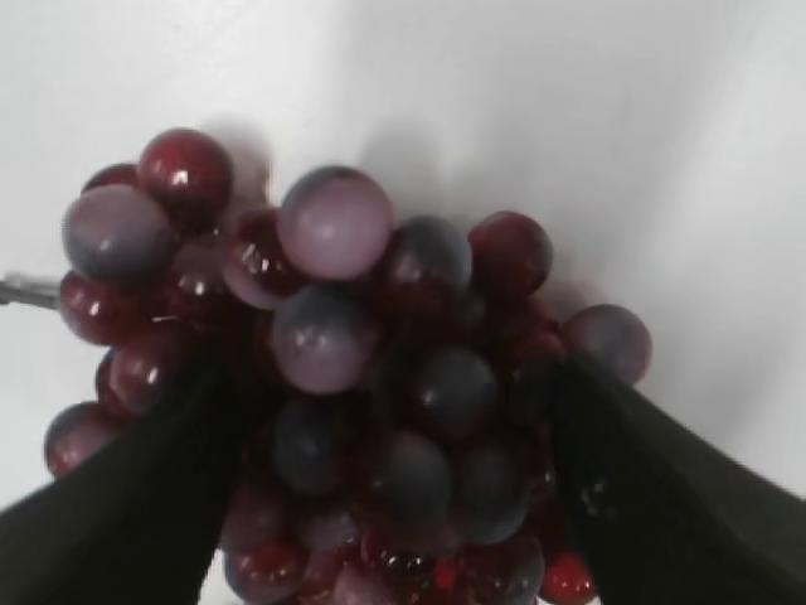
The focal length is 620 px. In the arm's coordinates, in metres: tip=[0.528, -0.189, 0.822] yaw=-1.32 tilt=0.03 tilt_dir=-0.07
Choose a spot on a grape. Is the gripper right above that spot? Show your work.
Grape: pixel (325, 343)
Where the gripper would land: (399, 409)
Error right in the image ≈ -0.012 m
Error up in the image ≈ 0.025 m
Image right, in the arm's axes = (cos(yaw), sin(yaw)) = (cos(-1.32), sin(-1.32)) = (0.248, -0.969)
Image up, in the arm's axes = (-sin(yaw), cos(yaw)) = (0.969, 0.248)
Move = error right * image right + error up * image up = -0.012 * (0.248, -0.969) + 0.025 * (0.969, 0.248) = (0.021, 0.018) m
New position = tip + move = (0.528, -0.189) + (0.021, 0.018) = (0.549, -0.171) m
Length of the move = sqrt(0.021^2 + 0.018^2) = 0.028 m
Lined up (within 0.02 m)? 0.028 >= 0.02, so no
